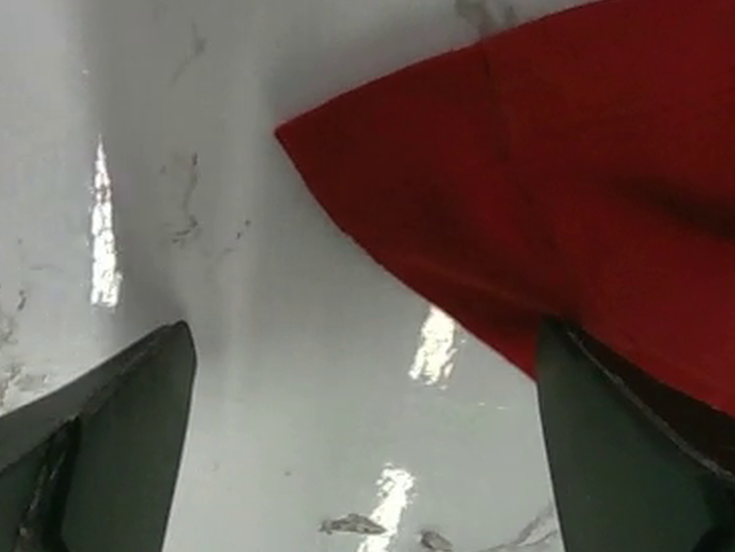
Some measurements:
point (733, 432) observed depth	9 centimetres
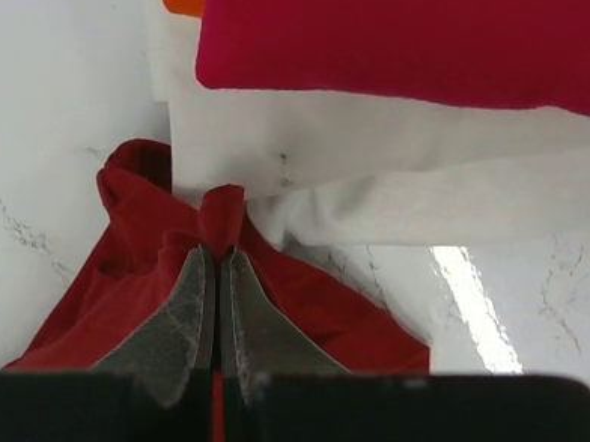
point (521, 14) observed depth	12 centimetres
